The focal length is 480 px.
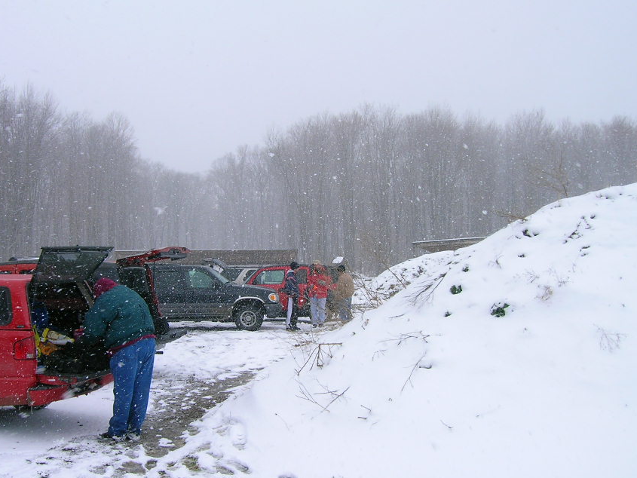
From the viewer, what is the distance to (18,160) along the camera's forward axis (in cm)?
3530

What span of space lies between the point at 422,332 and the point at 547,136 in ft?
145

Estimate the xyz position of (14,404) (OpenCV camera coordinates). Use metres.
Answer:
(-3.09, 1.68, 4.71)

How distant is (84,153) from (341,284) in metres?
40.4

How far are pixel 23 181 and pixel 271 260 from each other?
71.3ft

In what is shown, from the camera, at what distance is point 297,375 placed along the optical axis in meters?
5.77

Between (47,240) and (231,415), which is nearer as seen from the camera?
(231,415)

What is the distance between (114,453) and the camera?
4533 mm

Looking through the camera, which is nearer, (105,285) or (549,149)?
(105,285)

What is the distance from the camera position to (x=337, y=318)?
8.53 metres

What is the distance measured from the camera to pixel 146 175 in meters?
60.3

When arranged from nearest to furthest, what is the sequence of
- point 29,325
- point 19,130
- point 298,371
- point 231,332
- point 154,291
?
point 29,325 → point 298,371 → point 154,291 → point 231,332 → point 19,130

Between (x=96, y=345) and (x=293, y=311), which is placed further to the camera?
(x=293, y=311)

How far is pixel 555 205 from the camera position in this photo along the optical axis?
22.3 feet

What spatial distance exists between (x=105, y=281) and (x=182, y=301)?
8.15m

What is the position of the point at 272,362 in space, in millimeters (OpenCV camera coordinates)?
(-891, 2378, 9208)

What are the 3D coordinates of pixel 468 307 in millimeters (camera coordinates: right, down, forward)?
(1666, 771, 5444)

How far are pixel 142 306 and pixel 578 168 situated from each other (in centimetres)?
4354

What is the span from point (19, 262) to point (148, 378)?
4.91 metres

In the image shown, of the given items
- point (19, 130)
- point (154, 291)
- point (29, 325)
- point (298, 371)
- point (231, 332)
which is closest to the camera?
point (29, 325)

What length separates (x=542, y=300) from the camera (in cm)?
504

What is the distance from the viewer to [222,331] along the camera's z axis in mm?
13134

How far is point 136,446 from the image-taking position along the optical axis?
15.6 ft
